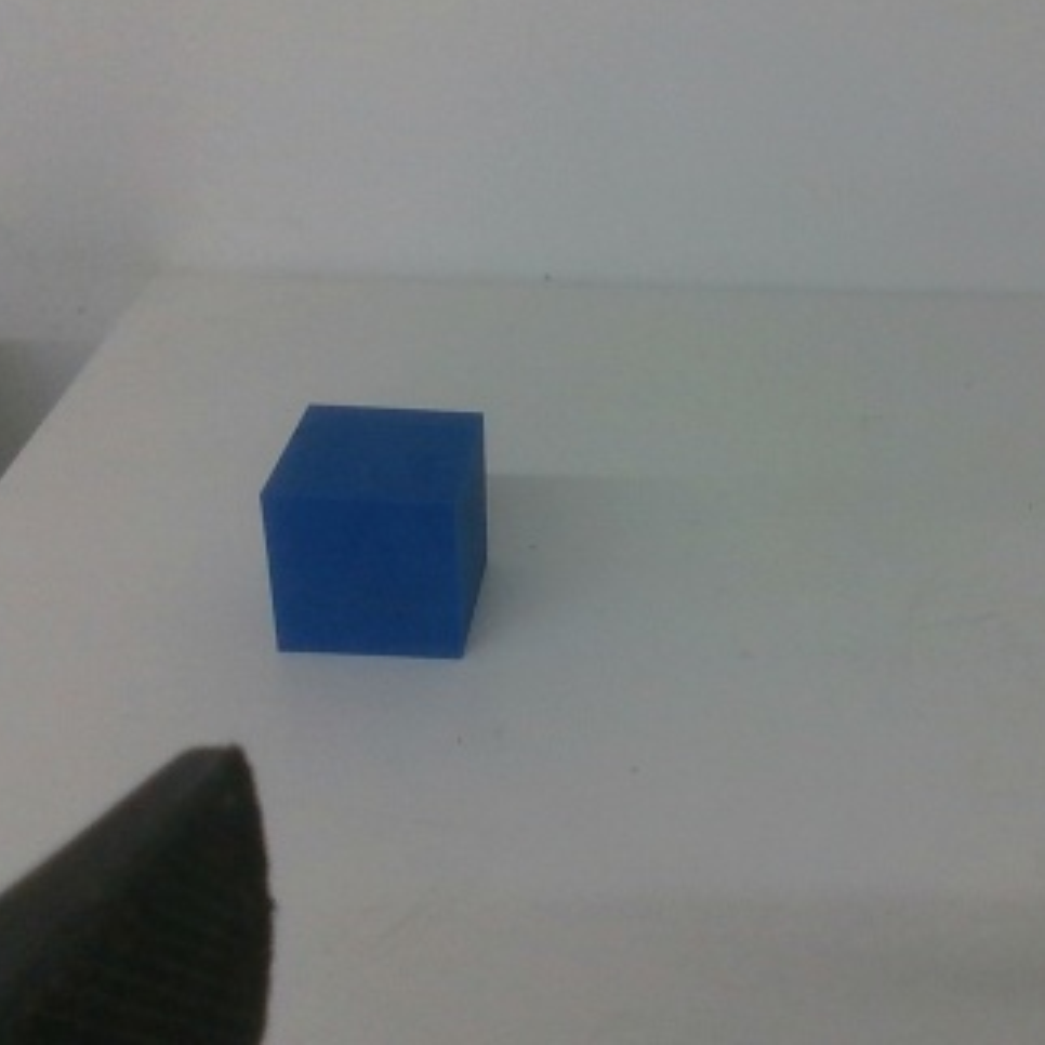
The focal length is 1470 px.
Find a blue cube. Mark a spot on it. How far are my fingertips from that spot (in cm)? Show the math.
Where the fingertips would meet: at (736, 821), depth ≈ 11.9 cm
Blue cube: at (374, 491), depth ≈ 38.5 cm
Ahead = object depth − fingertip depth = 38.5 − 11.9 = 26.6 cm
Right of the fingertips ≈ -8.7 cm
Down from the fingertips ≈ -2.2 cm
Distance = √(ahead² + right² + down²) = √(26.6² + (-8.7)² + (-2.2)²) = 28.1 cm
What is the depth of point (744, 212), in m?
0.64
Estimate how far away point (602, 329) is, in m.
0.62
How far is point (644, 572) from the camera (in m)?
0.46
